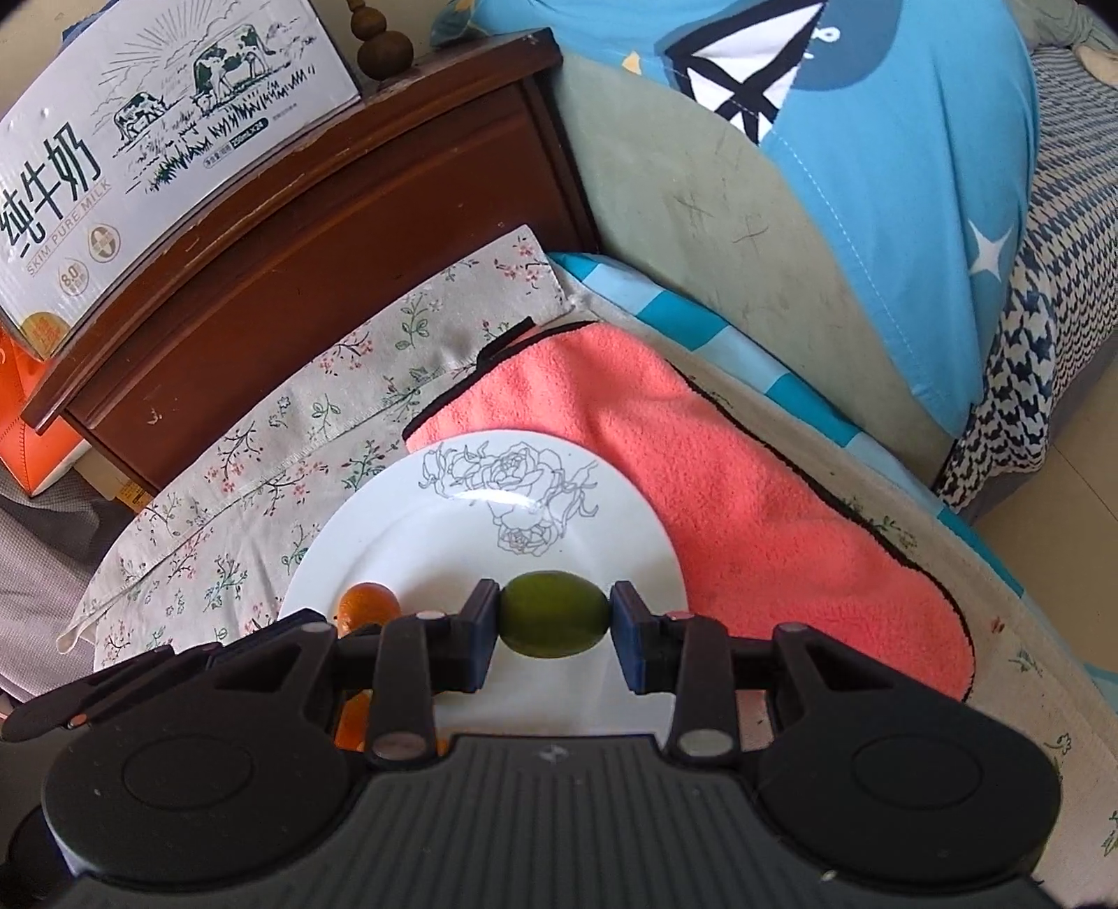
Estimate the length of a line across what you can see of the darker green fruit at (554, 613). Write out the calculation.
Actual span ≈ 2.4 cm
Edges: (554, 571), (554, 658)
Span in the image = 658 - 571 = 87 px
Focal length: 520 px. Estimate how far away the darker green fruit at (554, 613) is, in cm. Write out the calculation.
Depth = focal length × actual span / span in the image = 520 × 2.4 / 87 = 14.3 cm
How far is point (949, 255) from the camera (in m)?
0.127
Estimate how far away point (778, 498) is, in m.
0.187
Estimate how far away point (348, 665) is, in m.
0.084
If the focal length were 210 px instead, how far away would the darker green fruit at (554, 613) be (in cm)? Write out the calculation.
Depth = focal length × actual span / span in the image = 210 × 2.4 / 87 = 5.8 cm
